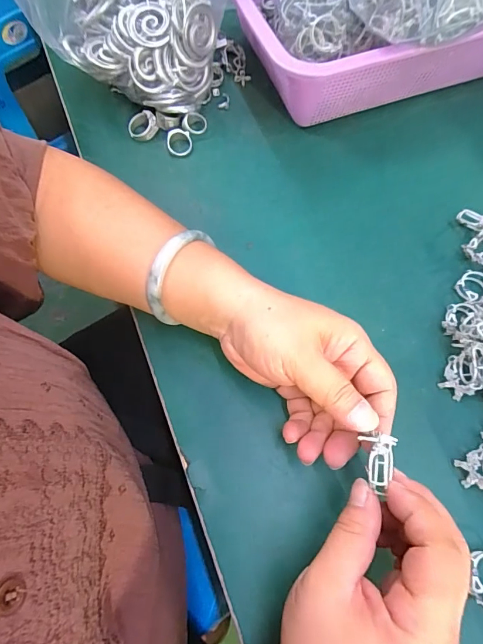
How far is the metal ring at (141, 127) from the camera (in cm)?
36.9
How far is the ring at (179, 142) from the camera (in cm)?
36.5
